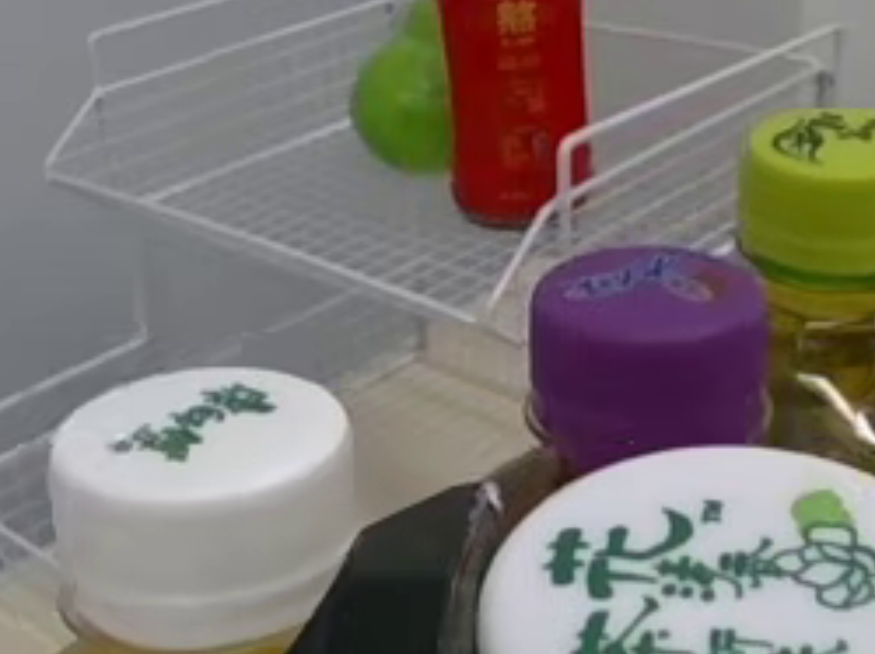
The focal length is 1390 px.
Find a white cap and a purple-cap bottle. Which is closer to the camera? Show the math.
White cap: pixel (743, 652), depth ~ 7.4 cm
Purple-cap bottle: pixel (652, 337), depth ~ 14.8 cm
Depths: 7.4 < 14.8
Closer: white cap
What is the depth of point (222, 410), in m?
0.138
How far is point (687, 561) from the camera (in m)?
0.082
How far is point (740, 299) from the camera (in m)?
0.155
